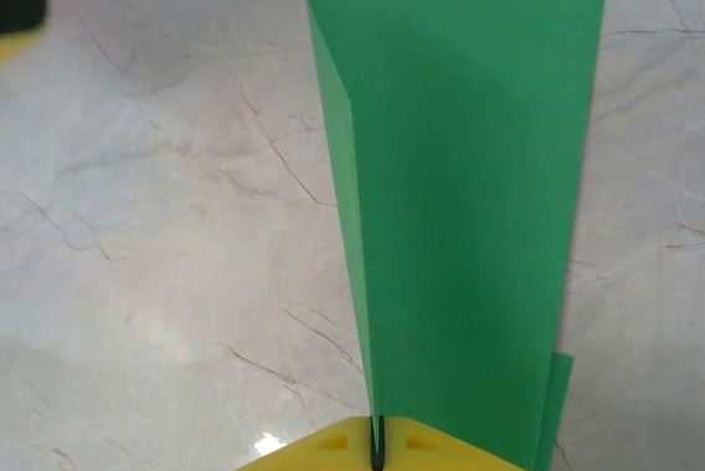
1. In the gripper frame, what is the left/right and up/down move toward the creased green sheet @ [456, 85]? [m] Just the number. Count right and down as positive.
(0.021, -0.057)
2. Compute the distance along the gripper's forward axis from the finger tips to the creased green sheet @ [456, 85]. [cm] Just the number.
6.9
